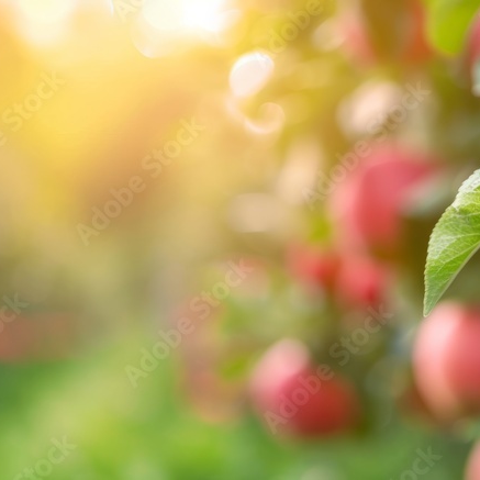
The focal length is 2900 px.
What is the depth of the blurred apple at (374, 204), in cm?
173.8
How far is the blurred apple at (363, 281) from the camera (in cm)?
211.1
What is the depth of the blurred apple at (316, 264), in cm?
231.4
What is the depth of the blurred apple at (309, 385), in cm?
232.6
